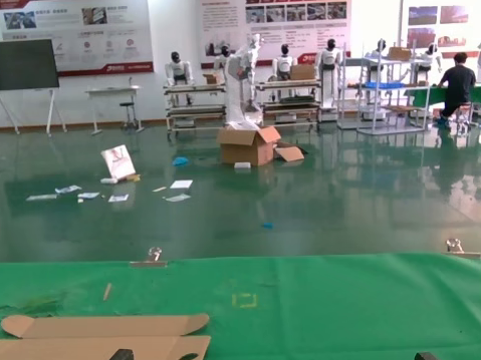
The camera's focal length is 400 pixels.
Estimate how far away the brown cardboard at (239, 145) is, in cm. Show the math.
Physical span ≈ 58.2 cm
Edge pixels: (221, 146), (272, 145)
Span in the image = √((272 - 221)² + (146 - 145)²) = 51 px
Distance from the camera = focal length · physical span / span in the image = 400 · 58.2 / 51 = 456.5 cm
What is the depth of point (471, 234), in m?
2.875
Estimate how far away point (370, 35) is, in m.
6.775
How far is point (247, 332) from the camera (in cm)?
55.4
